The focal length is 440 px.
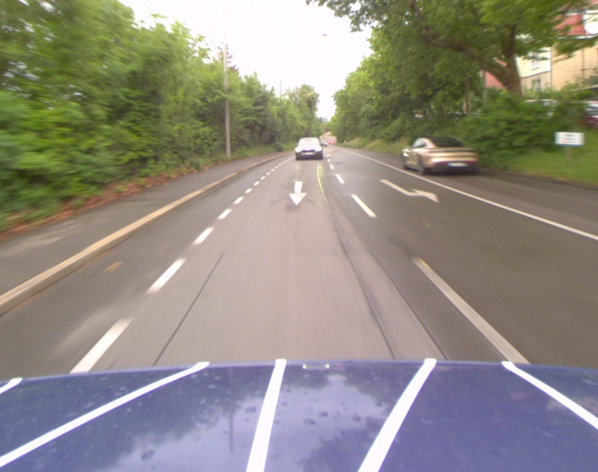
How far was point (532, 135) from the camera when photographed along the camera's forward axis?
1489 cm

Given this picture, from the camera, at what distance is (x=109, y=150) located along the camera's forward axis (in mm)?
11574

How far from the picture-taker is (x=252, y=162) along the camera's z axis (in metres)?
25.8

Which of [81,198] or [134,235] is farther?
[81,198]

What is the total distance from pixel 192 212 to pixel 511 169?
36.8 ft

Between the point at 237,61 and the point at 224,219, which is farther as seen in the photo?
the point at 237,61

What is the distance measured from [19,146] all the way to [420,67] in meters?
25.3

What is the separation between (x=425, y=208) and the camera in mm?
9805

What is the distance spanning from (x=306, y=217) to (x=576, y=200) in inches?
252

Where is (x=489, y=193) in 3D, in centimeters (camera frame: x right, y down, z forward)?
(492, -115, 1173)

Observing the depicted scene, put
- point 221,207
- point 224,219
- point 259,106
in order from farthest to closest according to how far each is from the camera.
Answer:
point 259,106
point 221,207
point 224,219

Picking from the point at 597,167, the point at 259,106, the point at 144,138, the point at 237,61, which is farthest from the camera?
the point at 237,61

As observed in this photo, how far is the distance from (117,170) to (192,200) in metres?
2.57

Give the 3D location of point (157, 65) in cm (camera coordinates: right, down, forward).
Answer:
(-454, -537, 1318)

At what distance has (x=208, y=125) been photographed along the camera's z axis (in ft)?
77.8

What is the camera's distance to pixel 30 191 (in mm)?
8079

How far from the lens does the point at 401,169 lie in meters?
19.7

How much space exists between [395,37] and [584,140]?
920 cm

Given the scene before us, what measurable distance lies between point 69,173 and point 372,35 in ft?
95.9

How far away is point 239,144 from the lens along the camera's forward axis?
3124 centimetres

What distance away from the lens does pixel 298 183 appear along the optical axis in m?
15.2

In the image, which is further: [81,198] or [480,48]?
[480,48]

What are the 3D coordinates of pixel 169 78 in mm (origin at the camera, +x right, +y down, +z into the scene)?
(-4153, -4974, 13266)
